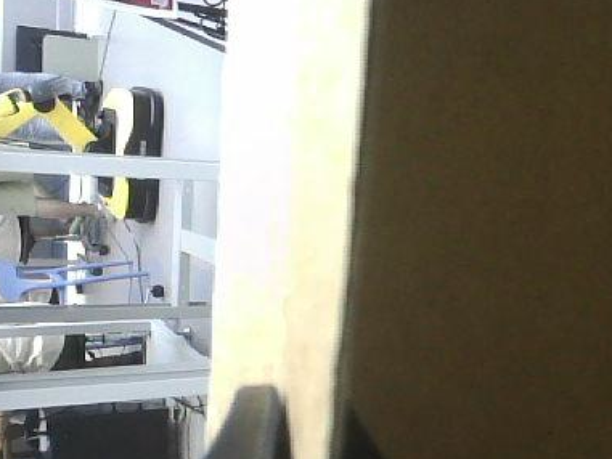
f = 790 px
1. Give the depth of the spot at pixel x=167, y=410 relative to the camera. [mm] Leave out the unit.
3584
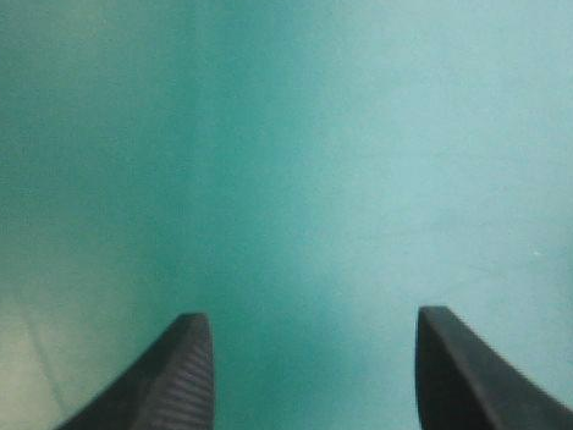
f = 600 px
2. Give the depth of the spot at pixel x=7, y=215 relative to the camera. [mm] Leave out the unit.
242
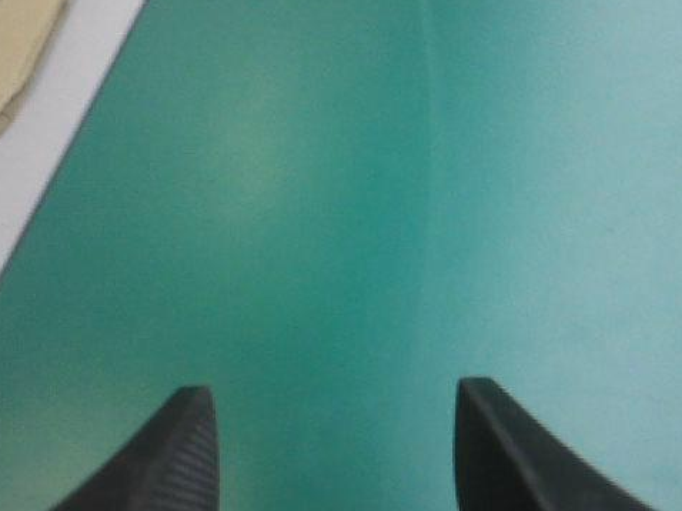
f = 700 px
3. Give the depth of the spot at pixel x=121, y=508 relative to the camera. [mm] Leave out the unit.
80
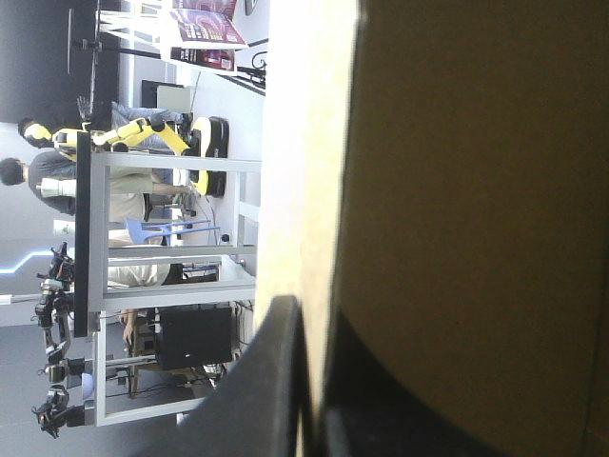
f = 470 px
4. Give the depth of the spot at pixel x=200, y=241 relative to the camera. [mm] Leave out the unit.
5171
